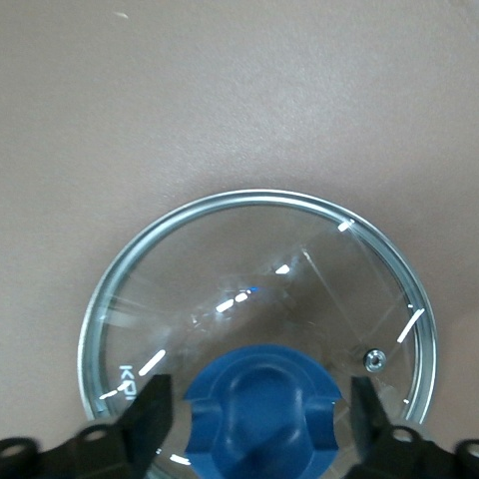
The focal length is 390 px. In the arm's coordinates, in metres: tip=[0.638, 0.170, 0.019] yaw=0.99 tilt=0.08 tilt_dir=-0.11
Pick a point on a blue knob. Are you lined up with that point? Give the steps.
Blue knob: pixel (257, 414)
Where the gripper would land: (262, 390)
Offset right in the picture ≈ -0.001 m
Offset up in the picture ≈ -0.002 m
Picture right, in the arm's axes = (cos(yaw), sin(yaw)) = (cos(0.99), sin(0.99)) = (0.549, 0.836)
Picture up, in the arm's axes = (-sin(yaw), cos(yaw)) = (-0.836, 0.549)
Move = offset right × picture right + offset up × picture up = -0.001 × (0.549, 0.836) + (-0.002) × (-0.836, 0.549) = (0.001, -0.002) m
Target = tip + move = (0.638, 0.170) + (0.001, -0.002) = (0.639, 0.168) m
Length of the move = √(0.001² + (-0.002)²) = 0.002 m
Lined up (within 0.02 m)? 0.002 < 0.02, so yes
